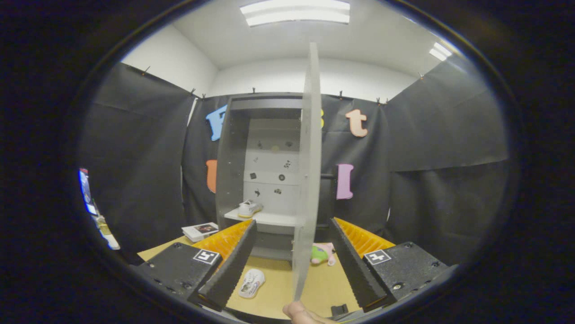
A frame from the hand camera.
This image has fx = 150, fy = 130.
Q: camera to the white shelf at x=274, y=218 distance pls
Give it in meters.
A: ~0.636 m.
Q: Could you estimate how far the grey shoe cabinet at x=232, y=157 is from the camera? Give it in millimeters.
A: ~699 mm.
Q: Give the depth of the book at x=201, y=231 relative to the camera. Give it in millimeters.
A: ~689 mm.
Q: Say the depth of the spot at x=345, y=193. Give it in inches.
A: ~40.2 in.
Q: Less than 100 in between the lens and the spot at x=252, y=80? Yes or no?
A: Yes.
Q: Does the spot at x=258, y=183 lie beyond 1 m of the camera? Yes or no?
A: No.
